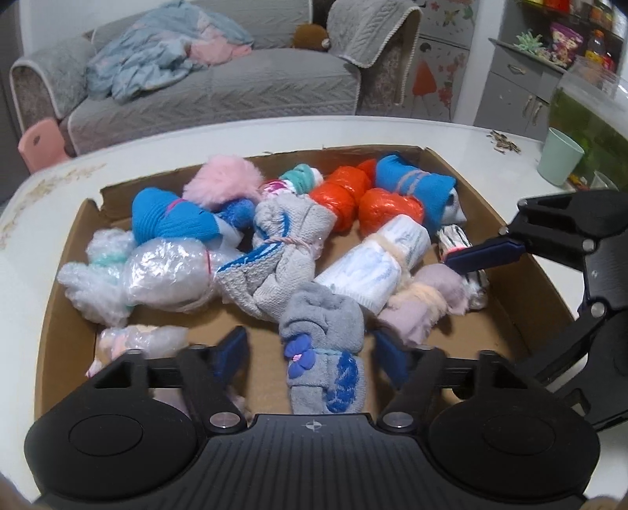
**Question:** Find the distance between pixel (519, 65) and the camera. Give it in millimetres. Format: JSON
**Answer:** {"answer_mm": 861}

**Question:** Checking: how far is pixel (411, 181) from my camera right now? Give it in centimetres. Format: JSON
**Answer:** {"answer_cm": 22.6}

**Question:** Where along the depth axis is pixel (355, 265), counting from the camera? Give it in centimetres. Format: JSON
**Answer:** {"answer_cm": 16.7}

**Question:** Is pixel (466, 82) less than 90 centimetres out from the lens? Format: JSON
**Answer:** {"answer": false}

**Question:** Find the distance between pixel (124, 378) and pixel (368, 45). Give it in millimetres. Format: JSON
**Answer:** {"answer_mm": 1178}

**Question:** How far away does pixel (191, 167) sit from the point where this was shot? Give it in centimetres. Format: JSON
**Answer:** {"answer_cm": 21.8}

